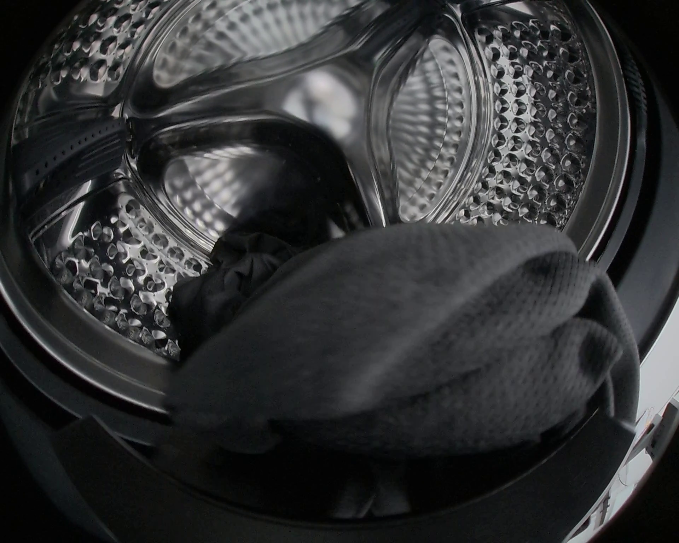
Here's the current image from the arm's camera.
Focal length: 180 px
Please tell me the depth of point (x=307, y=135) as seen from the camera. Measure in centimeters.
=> 16.0 centimeters
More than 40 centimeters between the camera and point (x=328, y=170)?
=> no
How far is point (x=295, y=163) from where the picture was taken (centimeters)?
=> 18.7 centimeters
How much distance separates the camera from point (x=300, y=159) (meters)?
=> 0.186 meters
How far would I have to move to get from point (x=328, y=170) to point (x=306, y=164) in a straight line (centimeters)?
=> 2.7 centimeters
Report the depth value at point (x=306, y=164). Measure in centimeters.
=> 18.9 centimeters
